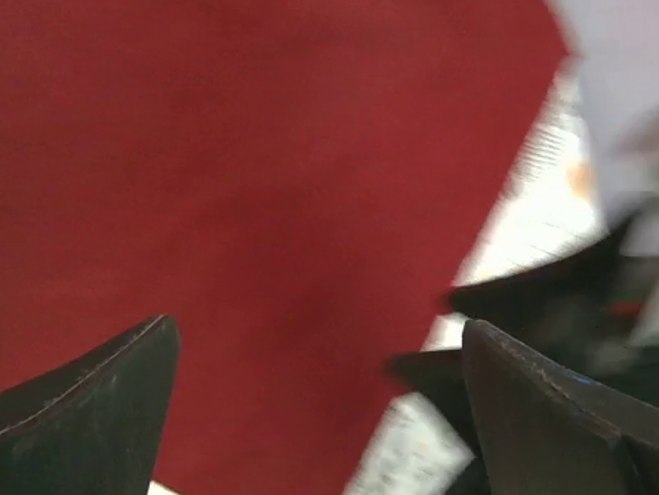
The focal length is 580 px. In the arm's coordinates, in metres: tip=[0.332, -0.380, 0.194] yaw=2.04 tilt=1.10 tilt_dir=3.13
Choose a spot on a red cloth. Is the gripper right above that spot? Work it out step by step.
Red cloth: at (234, 116)
Going straight down, the gripper lands at: (83, 307)
Error right in the image ≈ 0.078 m
Error up in the image ≈ 0.104 m
Image right, in the arm's axes = (cos(yaw), sin(yaw)) = (cos(2.04), sin(2.04)) = (-0.452, 0.892)
Image up, in the arm's axes = (-sin(yaw), cos(yaw)) = (-0.892, -0.452)
Move = error right · image right + error up · image up = 0.078 · (-0.452, 0.892) + 0.104 · (-0.892, -0.452) = (-0.128, 0.023) m
New position = tip + move = (0.332, -0.380) + (-0.128, 0.023) = (0.204, -0.357) m
Distance to move = √((-0.128)² + 0.023²) = 0.130 m
Lined up (within 0.02 m)? 0.130 ≥ 0.02, so no
